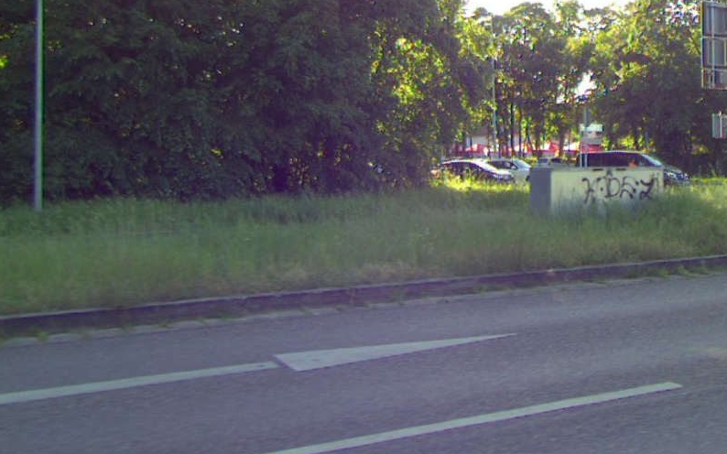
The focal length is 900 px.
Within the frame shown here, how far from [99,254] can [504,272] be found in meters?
3.90

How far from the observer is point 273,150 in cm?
2664

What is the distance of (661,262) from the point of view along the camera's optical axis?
10022 millimetres

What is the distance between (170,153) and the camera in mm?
24791

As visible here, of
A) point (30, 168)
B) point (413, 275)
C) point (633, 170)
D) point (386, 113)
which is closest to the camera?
point (413, 275)

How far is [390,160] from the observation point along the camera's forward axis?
29844 millimetres

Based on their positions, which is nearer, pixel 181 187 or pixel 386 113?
pixel 181 187

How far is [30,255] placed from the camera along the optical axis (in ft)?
28.4

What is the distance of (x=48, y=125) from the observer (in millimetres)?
23983

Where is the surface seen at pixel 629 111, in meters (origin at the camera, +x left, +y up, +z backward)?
(-22.11, 9.13, -72.66)

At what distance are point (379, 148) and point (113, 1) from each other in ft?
31.1

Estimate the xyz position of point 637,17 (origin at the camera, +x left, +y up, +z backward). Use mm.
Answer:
(-19648, 14388, -62085)

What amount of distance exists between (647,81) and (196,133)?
43866mm

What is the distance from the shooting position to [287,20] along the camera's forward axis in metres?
25.0

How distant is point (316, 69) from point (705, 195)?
14697 millimetres

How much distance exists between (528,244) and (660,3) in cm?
6203

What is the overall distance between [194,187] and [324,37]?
585cm

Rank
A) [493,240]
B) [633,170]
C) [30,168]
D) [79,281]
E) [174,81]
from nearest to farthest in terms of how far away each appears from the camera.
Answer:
1. [79,281]
2. [493,240]
3. [633,170]
4. [30,168]
5. [174,81]

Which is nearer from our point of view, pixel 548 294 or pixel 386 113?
pixel 548 294

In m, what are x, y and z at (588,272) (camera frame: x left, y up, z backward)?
(-2.42, -0.47, -9.60)

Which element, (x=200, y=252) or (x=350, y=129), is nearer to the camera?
(x=200, y=252)

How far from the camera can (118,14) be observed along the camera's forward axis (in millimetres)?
25776

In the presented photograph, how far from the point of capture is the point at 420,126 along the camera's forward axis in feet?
103
